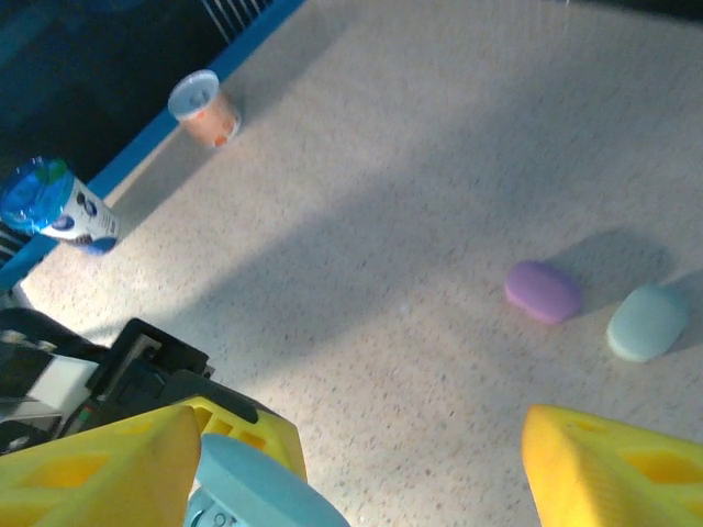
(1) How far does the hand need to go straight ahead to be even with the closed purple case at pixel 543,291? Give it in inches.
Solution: 9.1in.
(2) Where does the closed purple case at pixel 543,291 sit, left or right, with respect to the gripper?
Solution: Right.
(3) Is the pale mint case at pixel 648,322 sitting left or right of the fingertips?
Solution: Right.
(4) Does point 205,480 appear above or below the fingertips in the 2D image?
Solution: Below.
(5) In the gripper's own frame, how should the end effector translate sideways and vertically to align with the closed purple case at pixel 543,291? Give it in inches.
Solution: 5.9in right, then 3.8in down.
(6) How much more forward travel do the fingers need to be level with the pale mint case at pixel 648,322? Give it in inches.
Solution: 7.5in.
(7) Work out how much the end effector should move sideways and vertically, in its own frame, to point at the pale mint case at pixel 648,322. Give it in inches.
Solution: 8.3in right, then 3.9in down.
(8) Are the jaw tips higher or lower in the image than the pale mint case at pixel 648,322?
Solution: Lower.
